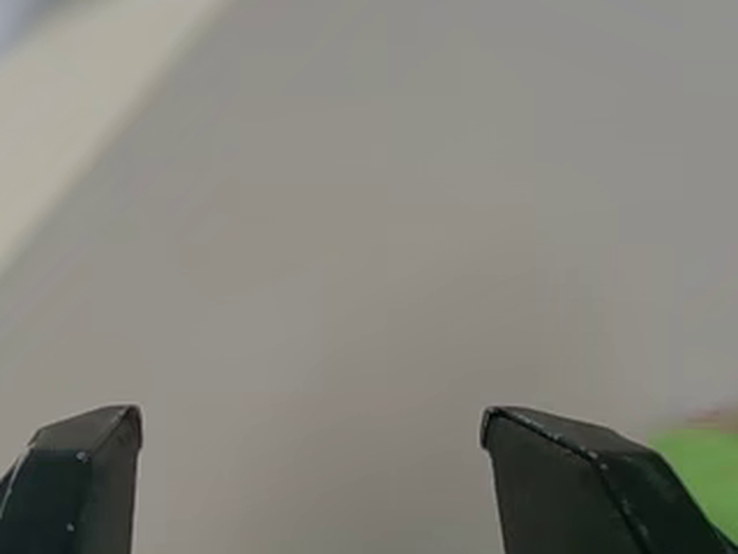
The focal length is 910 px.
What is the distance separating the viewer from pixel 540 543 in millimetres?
89

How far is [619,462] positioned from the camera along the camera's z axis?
0.080 meters

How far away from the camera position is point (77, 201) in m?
0.406

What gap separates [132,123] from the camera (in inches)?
17.60
